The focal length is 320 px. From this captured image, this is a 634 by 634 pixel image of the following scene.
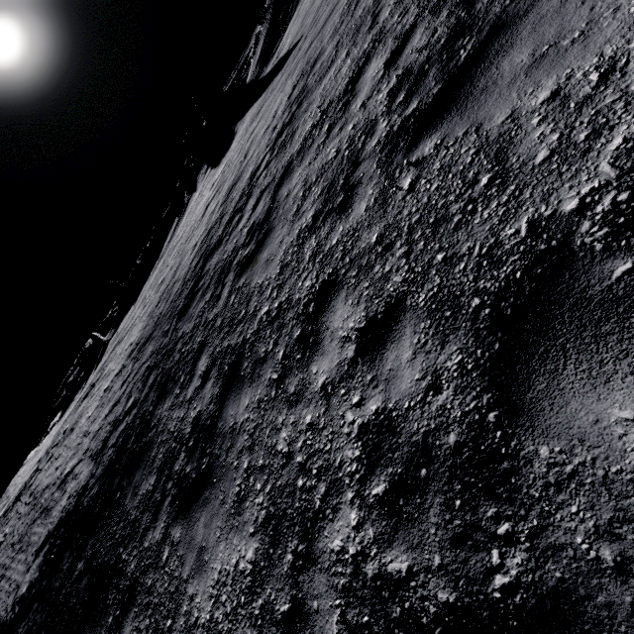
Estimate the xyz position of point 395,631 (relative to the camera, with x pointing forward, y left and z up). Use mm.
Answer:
(1783, -443, -1769)

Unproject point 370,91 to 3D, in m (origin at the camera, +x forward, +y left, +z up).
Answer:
(4.57, -0.78, 3.25)

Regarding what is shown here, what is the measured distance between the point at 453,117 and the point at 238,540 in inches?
184

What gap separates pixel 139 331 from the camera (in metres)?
16.1

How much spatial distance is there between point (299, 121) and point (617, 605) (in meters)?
8.27

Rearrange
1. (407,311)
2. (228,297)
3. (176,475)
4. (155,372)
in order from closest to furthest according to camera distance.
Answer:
(407,311) < (176,475) < (228,297) < (155,372)

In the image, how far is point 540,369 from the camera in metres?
1.66

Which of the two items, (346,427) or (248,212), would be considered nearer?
(346,427)

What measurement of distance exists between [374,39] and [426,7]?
132cm

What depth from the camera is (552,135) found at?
6.70 ft

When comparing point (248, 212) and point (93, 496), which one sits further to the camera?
point (93, 496)

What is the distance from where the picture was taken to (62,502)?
1220 cm

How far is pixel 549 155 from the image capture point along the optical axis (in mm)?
2012

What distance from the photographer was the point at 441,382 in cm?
208

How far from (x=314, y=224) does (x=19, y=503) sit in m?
27.3

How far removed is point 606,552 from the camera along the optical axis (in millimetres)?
1258

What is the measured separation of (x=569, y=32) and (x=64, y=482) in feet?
63.1

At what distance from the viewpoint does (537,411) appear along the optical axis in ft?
5.26

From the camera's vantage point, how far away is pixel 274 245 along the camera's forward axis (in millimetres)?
5441

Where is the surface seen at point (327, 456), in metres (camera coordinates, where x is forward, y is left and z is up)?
(2.69, -0.09, -1.18)

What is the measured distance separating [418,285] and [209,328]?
526 centimetres

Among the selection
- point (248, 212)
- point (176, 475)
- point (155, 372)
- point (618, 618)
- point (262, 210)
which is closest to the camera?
point (618, 618)

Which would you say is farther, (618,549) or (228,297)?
(228,297)
